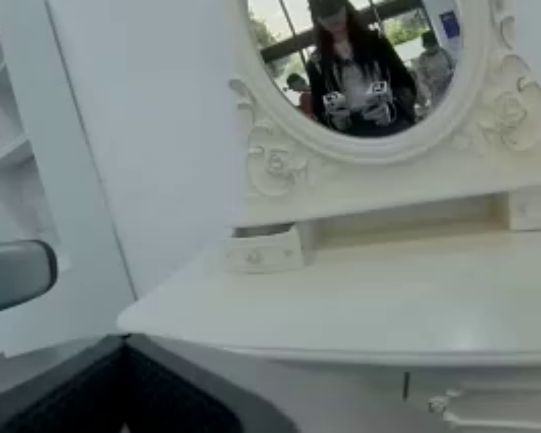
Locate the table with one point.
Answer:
(452, 314)

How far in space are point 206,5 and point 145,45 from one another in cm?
24.5

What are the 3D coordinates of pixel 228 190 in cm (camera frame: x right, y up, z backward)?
(-11.5, 7.5, -88.8)

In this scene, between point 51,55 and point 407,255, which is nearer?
point 407,255

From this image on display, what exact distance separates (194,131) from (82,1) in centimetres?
70.1

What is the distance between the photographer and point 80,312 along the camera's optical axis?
0.949 m

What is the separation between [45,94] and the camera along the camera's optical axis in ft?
2.798

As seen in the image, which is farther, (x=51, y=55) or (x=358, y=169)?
(x=51, y=55)

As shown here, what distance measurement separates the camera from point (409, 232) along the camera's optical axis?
2.188 feet

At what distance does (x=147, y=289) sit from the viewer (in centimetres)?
115.2

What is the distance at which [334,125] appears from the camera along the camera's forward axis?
0.707 m

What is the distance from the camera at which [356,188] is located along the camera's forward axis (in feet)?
2.357

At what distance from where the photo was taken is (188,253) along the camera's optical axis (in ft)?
3.330

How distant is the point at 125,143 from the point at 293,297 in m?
0.792

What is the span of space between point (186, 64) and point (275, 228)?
0.525 m

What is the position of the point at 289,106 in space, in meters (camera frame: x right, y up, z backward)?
(0.053, 0.242, -0.697)

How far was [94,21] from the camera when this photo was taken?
83.5 cm

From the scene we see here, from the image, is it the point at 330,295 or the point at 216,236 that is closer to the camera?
the point at 330,295
